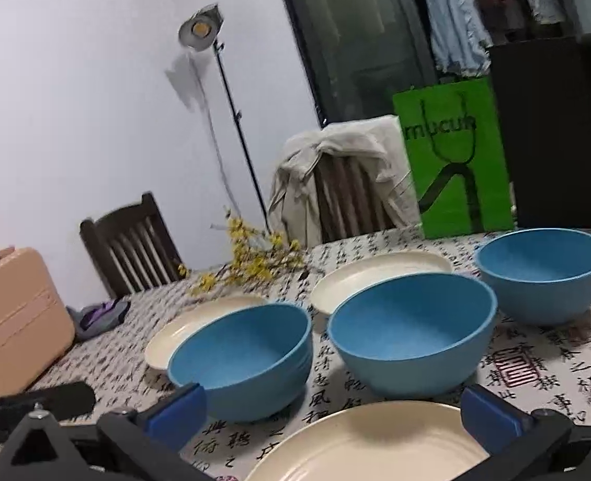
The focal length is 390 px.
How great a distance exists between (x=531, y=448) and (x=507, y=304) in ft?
1.068

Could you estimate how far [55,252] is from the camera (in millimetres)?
938

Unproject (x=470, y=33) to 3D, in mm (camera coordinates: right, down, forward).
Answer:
(1135, -1464, 2200)

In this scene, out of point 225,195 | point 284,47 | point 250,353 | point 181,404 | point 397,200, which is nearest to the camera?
point 181,404

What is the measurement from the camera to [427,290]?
382mm

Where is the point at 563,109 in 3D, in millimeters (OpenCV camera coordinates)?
(419, -230, 494)

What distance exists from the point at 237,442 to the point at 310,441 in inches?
3.52

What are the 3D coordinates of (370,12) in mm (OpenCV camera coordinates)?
(390, -1339, 1950)

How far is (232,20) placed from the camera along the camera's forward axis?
6.080 feet

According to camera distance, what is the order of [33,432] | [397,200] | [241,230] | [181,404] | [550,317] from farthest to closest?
[397,200]
[241,230]
[550,317]
[181,404]
[33,432]

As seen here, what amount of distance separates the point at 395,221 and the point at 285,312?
3.369 feet

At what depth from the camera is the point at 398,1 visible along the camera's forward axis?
6.106 feet

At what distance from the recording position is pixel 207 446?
0.333 m

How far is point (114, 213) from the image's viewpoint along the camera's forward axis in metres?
1.192

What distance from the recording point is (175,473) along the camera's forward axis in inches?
2.32

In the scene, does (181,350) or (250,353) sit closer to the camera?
(181,350)

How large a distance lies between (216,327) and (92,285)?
812 millimetres

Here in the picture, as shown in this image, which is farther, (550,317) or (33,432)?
(550,317)

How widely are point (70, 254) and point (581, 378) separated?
1167mm

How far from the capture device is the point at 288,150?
4.676ft

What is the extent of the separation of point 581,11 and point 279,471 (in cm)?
274.2

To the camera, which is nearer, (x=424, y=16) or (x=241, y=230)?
(x=241, y=230)

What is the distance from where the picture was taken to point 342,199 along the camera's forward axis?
145.5cm
